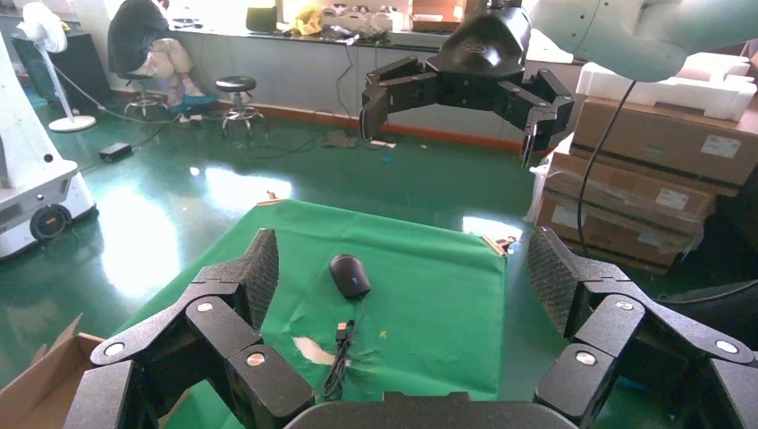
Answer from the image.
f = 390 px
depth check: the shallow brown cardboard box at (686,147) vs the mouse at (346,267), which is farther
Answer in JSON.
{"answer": "shallow brown cardboard box"}
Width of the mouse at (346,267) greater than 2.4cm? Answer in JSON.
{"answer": true}
